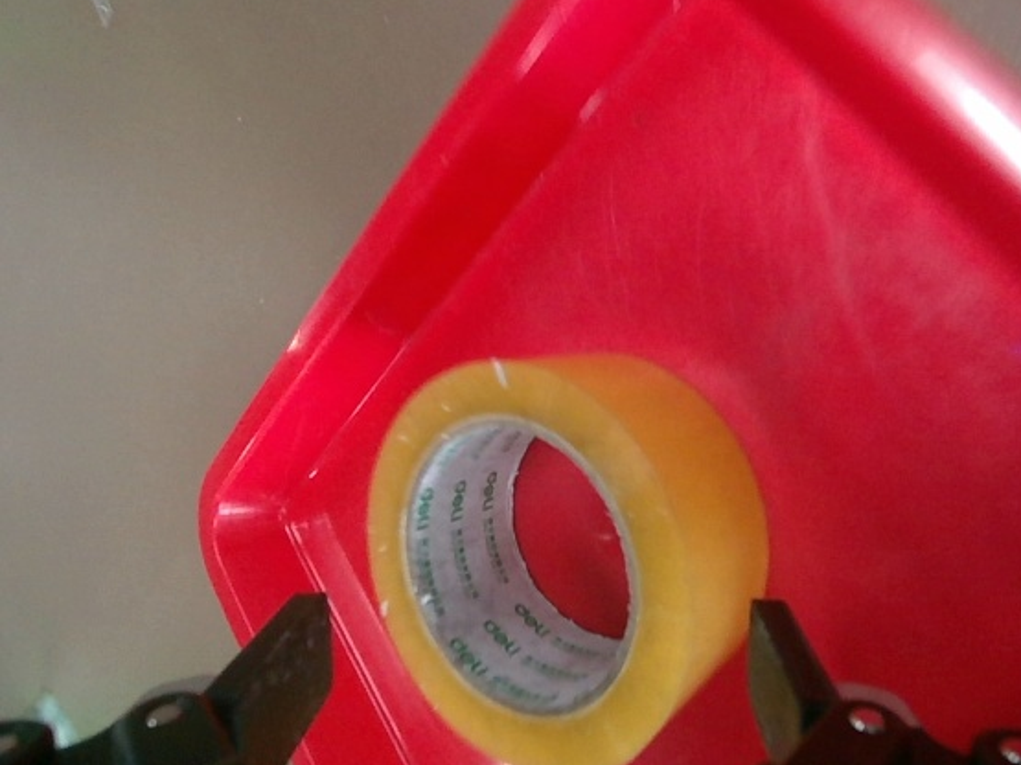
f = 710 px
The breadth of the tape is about 11.1 cm.
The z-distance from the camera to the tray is 18.1 cm.
